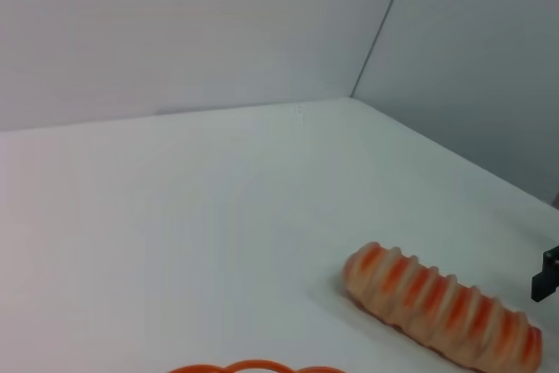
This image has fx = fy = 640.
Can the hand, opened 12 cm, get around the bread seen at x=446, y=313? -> Yes
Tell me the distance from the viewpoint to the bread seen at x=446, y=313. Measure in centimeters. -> ~41.6 cm
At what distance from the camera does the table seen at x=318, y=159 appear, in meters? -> ~0.643 m
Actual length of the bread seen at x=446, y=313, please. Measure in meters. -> ~0.142 m
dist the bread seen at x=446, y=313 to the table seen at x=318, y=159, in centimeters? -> ~27.8 cm
